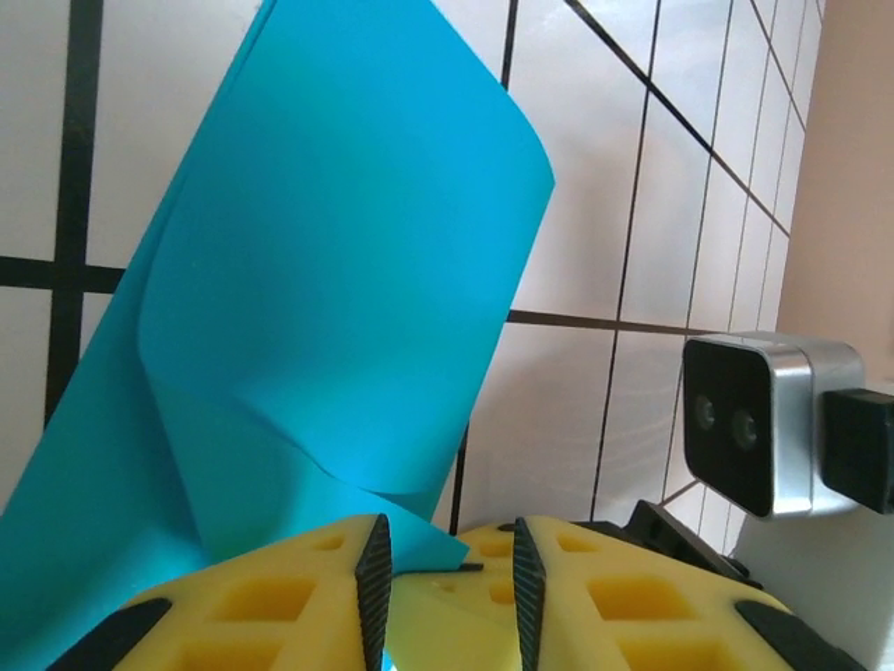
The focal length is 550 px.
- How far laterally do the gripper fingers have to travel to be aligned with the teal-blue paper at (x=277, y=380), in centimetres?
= 3.4 to the left
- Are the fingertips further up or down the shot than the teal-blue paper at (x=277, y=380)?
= down
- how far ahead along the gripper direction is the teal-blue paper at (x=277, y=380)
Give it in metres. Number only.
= 0.024
